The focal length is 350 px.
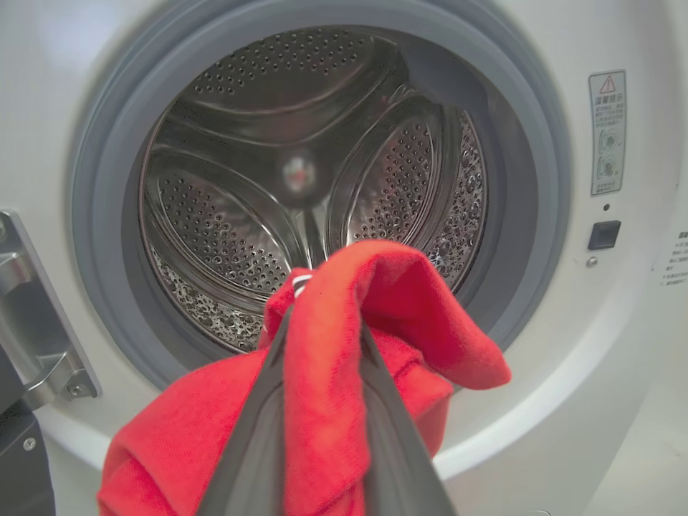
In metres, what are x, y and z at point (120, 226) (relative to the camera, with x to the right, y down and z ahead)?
(-0.127, -0.017, 0.189)

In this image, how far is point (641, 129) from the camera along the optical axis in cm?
22.3

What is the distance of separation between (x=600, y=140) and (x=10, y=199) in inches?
13.57

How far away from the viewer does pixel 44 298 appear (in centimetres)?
19.2

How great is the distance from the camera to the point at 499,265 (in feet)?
0.908

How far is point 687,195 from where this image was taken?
0.235 meters

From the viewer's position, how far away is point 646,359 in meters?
0.301

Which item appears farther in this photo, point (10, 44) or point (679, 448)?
point (679, 448)

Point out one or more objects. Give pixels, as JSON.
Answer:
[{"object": "grey rubber ring", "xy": [104, 214]}, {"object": "steel drum", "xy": [289, 180]}]

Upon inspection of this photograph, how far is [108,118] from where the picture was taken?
16.6 centimetres

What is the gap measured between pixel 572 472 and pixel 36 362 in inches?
18.40

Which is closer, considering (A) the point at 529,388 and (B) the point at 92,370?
(B) the point at 92,370

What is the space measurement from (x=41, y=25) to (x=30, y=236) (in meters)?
0.110

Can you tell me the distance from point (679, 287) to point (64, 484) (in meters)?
0.485

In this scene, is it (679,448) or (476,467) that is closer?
(476,467)

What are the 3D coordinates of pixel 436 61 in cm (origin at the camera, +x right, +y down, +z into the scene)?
(5.6, -11.7, 21.1)

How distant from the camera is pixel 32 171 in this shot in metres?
0.168

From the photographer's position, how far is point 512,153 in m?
0.230
